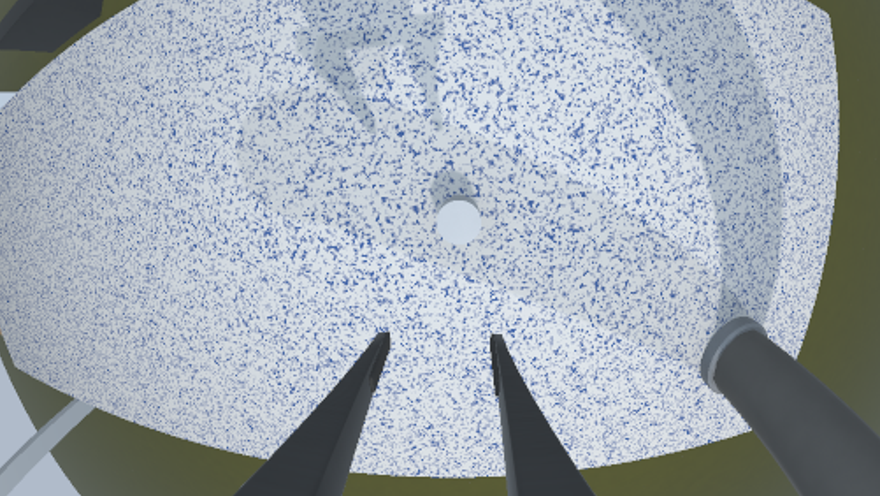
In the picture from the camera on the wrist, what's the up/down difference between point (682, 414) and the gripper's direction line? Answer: down 201 mm
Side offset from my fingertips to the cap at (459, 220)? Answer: right 6 mm
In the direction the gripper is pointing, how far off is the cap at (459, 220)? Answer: approx. 119 mm
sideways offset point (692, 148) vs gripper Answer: right 206 mm
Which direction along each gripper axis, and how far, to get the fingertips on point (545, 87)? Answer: right 70 mm; up 122 mm; forward 153 mm
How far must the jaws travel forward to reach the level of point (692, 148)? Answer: approx. 153 mm
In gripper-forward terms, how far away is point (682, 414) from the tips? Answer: approx. 149 mm
